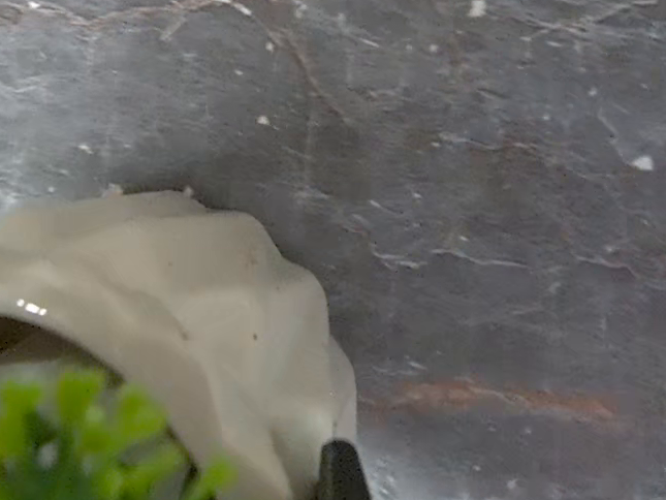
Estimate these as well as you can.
If you measured from the camera, would pixel column 607, row 352 or pixel column 248, row 447 be closer?
Answer: pixel column 248, row 447
Quick one: depth of pixel column 116, row 92 (millimetres)? Roughly is fine.
Answer: 167
Distance of pixel column 120, row 112 from the lens (millimetres)? Roughly is fine.
Answer: 168
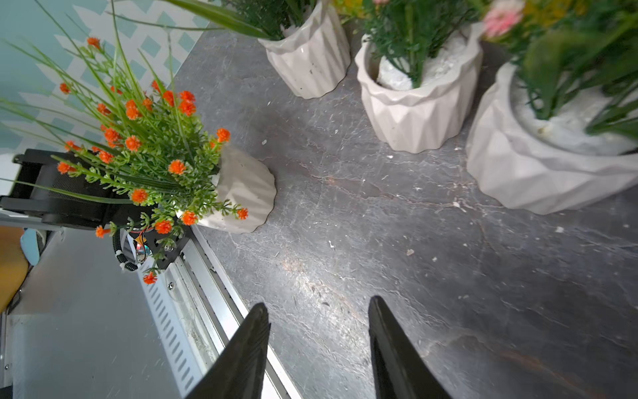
If you measured from the camera, would pixel column 371, row 366 or pixel column 50, row 236 be closer?
Answer: pixel column 371, row 366
Quick one: depth of pixel column 460, row 190 (millimetres)? Roughly is fine.
Answer: 193
Distance of pixel column 337, row 29 from the lens (millimetres)? Roughly is fine.
Answer: 241
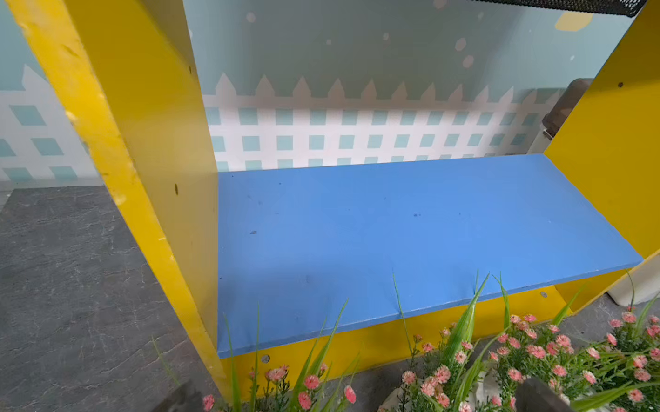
If you measured from the camera, would pixel column 645, row 235 or pixel column 125, row 91 be closer?
Answer: pixel column 125, row 91
Quick one: depth of pixel column 411, row 140 (millimetres)? Roughly is fine.
Answer: 665
Distance of pixel column 36, row 330 from the lens (millimetres)? Roughly is fine.
Answer: 380
